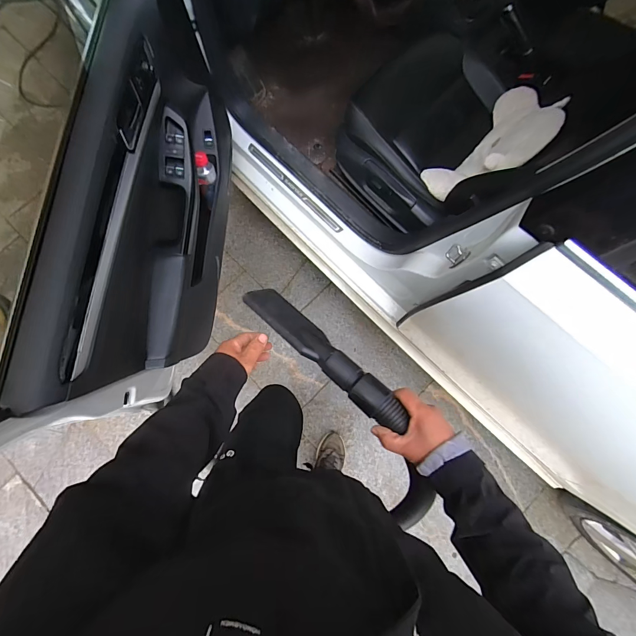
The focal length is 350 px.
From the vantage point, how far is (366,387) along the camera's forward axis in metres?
0.53

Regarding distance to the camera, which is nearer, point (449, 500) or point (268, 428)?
point (449, 500)

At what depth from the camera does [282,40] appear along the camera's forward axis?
129.0cm

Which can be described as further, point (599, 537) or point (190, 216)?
point (599, 537)

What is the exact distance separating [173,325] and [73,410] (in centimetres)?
26.3

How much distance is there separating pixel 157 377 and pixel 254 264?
81.8 cm

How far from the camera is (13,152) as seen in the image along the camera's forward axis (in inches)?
59.64

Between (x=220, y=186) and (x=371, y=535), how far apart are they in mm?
981

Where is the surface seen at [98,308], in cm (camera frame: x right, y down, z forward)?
(-35.4, -1.6, 55.8)

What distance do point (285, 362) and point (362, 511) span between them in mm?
1147

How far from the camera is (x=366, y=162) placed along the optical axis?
1091 mm

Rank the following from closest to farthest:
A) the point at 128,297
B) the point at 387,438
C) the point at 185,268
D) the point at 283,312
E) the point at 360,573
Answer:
1. the point at 360,573
2. the point at 387,438
3. the point at 283,312
4. the point at 128,297
5. the point at 185,268

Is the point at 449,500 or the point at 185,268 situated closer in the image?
the point at 449,500

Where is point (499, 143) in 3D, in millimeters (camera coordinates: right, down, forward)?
(530, -509, 1010)

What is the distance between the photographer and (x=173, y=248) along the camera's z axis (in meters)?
0.80

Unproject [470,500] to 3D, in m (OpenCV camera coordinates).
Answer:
(0.191, 0.228, 0.433)

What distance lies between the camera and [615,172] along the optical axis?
0.45m

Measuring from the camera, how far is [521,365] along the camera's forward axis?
869mm

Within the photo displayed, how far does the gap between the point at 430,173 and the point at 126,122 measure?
0.83 metres

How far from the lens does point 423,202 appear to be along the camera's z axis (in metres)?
1.06

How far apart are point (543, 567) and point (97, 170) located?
32.78 inches

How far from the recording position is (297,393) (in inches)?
56.82

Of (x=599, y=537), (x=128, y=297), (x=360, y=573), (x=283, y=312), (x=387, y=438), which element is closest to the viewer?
(x=360, y=573)
